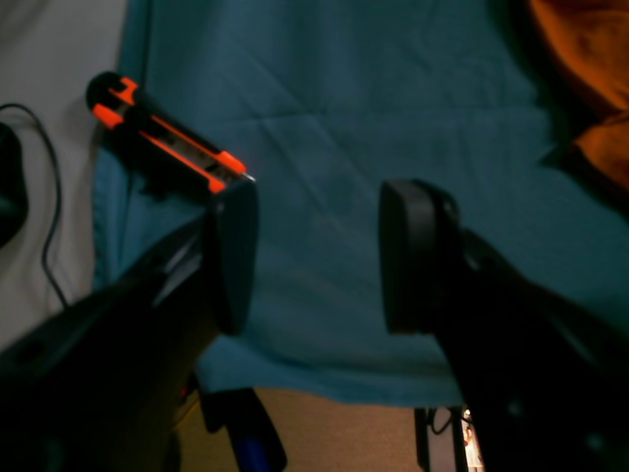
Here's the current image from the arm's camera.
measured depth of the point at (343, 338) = 23.1 cm
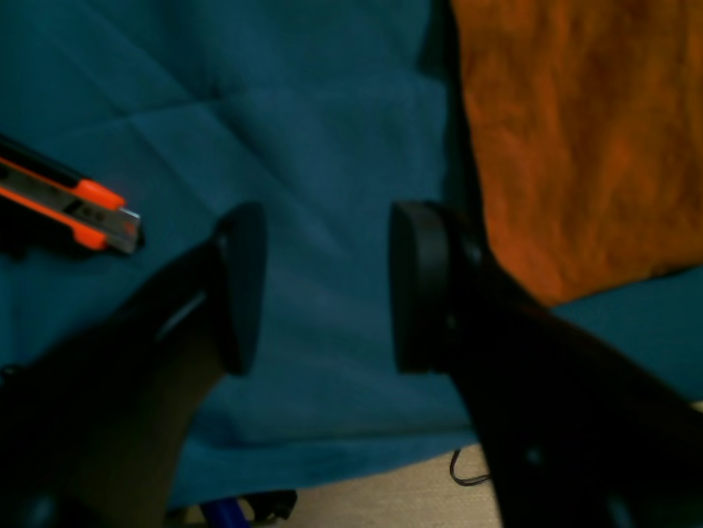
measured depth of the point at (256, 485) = 19.3 cm
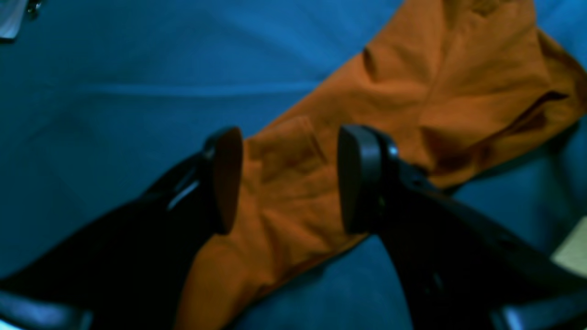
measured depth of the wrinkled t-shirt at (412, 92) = 20.6 cm
